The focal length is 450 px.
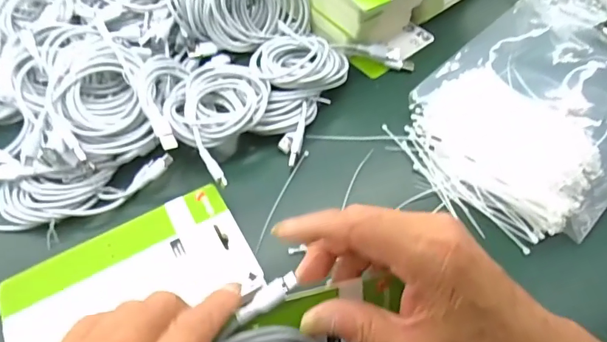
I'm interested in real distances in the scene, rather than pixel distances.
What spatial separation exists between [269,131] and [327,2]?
16.1 cm

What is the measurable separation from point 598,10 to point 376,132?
33.1 centimetres

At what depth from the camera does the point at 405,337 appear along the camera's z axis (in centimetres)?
22.2

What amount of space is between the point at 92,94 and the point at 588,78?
47.6cm

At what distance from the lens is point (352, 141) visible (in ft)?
1.440

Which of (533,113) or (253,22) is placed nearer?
(533,113)

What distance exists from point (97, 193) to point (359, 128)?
255 mm

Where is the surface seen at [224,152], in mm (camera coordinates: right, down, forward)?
(-82, -19, 467)

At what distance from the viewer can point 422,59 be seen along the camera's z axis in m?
0.499

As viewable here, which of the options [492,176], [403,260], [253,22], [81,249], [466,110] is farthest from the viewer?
[253,22]

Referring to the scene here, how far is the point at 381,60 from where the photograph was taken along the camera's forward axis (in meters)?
0.482

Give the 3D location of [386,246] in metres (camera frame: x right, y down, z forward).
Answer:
(0.040, 0.037, 0.217)

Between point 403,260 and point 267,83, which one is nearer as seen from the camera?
point 403,260

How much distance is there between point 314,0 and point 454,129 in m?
0.210

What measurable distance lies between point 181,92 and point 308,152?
136 mm

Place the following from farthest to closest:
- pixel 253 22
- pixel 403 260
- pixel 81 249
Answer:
pixel 253 22 > pixel 81 249 > pixel 403 260

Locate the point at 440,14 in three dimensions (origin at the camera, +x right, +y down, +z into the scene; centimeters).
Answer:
(16.6, -19.0, 54.4)

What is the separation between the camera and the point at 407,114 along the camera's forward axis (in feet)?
1.472

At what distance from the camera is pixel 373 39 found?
523 mm

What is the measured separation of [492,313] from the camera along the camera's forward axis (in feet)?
0.692

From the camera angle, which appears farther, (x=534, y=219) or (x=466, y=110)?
(x=466, y=110)

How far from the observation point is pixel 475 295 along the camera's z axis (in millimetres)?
211

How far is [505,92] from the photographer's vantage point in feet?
1.456
